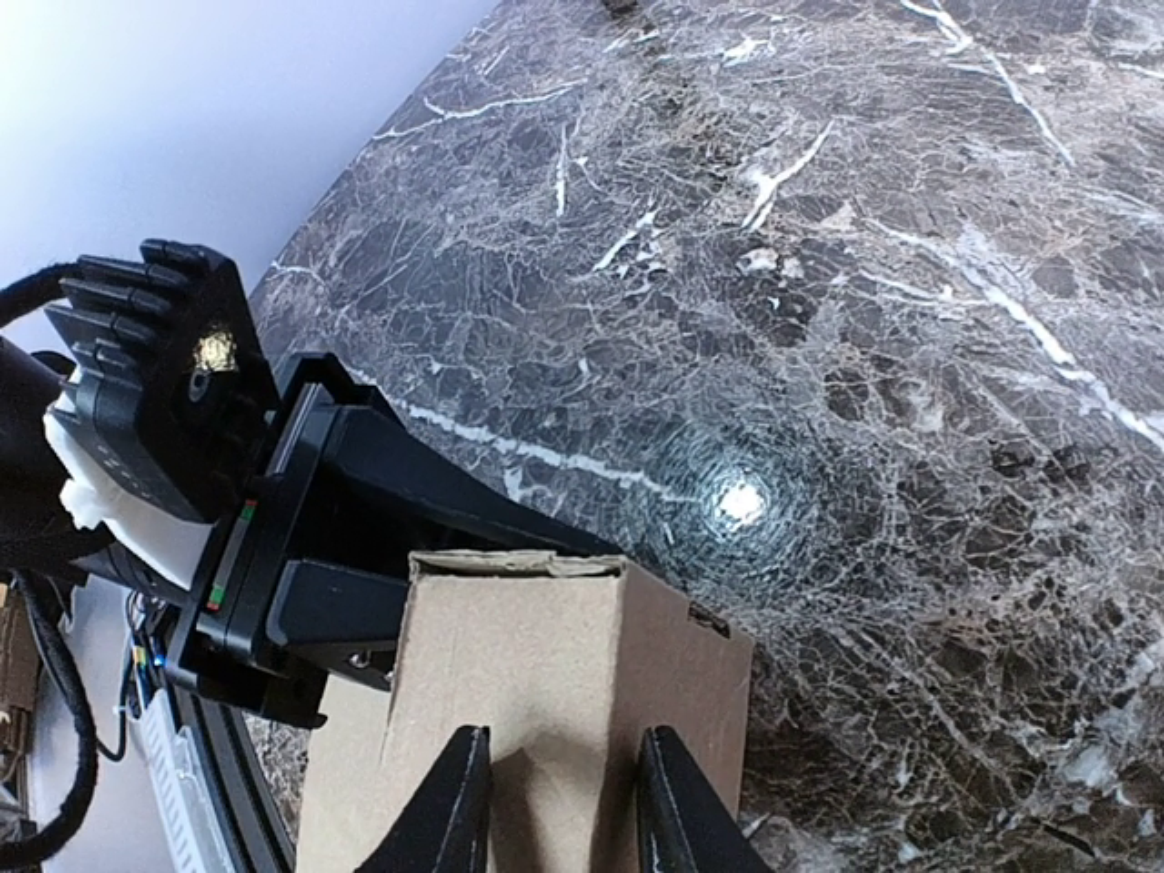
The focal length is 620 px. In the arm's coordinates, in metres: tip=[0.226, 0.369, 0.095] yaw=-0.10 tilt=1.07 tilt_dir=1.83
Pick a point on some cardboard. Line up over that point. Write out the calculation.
Cardboard: pixel (564, 653)
Spot straight below the gripper: (567, 754)
Gap right in the picture ~ 0.002 m
Gap up in the picture ~ 0.017 m
Picture right, in the arm's axes = (cos(yaw), sin(yaw)) = (cos(-0.10), sin(-0.10)) = (0.995, -0.100)
Picture up, in the arm's axes = (-sin(yaw), cos(yaw)) = (0.100, 0.995)
Move = gap right * picture right + gap up * picture up = 0.002 * (0.995, -0.100) + 0.017 * (0.100, 0.995) = (0.004, 0.017) m
Goal = tip + move = (0.226, 0.369) + (0.004, 0.017) = (0.230, 0.386) m
Length of the move = sqrt(0.004**2 + 0.017**2) = 0.017 m
Lined up to begin with (within 0.02 m)? 0.017 < 0.02, so yes
